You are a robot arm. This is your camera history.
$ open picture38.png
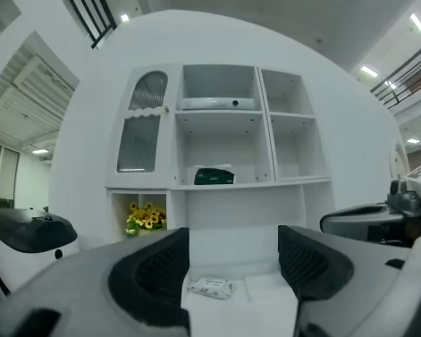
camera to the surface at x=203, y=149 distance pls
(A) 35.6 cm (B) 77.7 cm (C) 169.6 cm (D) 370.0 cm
(B) 77.7 cm
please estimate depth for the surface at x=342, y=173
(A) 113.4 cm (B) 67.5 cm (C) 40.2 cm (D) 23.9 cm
(B) 67.5 cm
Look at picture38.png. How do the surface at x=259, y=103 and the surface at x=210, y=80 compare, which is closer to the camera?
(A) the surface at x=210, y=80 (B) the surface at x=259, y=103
(B) the surface at x=259, y=103
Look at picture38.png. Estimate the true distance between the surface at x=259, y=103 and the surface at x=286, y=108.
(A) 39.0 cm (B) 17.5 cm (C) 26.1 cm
(A) 39.0 cm
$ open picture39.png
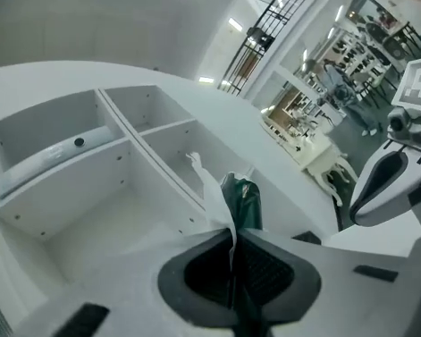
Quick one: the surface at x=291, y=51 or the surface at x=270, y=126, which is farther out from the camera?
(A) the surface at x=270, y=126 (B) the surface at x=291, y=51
(B) the surface at x=291, y=51
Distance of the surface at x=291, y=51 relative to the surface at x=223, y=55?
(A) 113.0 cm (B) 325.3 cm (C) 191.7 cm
(C) 191.7 cm
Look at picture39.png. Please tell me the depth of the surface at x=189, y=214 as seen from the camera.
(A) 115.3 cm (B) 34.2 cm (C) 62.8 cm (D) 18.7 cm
(B) 34.2 cm
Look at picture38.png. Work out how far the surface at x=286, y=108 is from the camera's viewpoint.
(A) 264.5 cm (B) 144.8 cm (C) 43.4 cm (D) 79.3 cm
(D) 79.3 cm
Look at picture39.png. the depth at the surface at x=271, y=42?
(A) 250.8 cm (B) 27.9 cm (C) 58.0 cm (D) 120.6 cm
(A) 250.8 cm
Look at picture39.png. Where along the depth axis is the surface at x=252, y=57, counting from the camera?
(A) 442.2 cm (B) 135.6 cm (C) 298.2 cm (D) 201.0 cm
(C) 298.2 cm
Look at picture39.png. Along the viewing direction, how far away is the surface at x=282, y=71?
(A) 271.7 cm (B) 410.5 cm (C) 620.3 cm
(A) 271.7 cm
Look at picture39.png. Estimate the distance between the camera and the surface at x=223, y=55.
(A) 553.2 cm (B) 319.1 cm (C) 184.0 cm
(B) 319.1 cm
